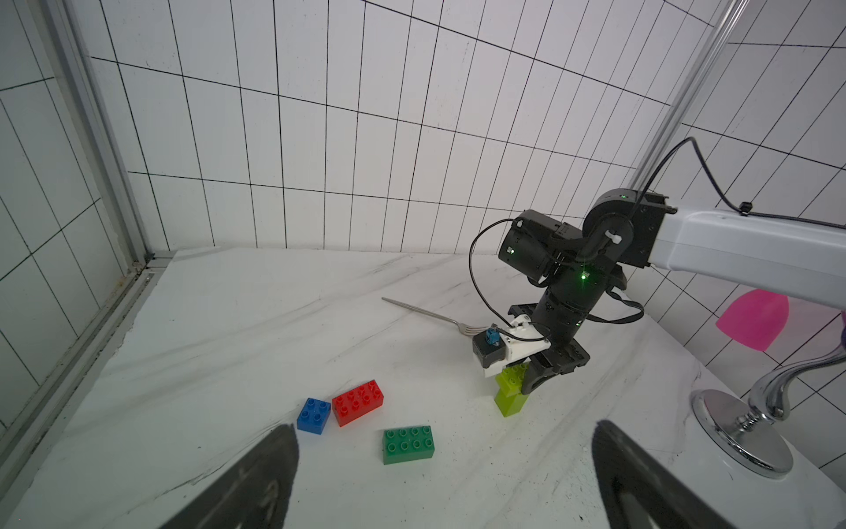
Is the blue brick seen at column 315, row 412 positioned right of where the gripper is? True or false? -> false
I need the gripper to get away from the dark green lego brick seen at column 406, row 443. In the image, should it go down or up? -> up
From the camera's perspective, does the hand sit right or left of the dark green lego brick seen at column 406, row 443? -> right
